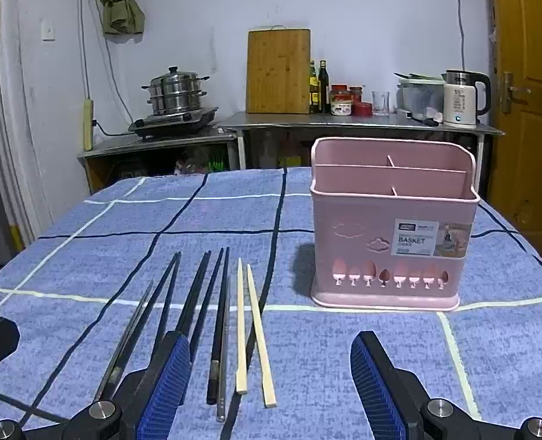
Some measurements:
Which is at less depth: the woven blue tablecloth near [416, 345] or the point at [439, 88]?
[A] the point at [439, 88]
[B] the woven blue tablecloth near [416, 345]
[B] the woven blue tablecloth near [416, 345]

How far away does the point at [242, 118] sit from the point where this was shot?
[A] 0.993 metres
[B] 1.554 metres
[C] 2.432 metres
[B] 1.554 metres

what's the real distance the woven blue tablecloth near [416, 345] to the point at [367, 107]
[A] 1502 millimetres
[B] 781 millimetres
[A] 1502 millimetres

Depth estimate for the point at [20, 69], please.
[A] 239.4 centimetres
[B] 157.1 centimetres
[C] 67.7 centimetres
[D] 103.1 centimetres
[D] 103.1 centimetres

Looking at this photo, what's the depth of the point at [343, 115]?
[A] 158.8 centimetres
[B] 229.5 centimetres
[A] 158.8 centimetres

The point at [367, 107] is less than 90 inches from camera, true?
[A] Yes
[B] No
[A] Yes

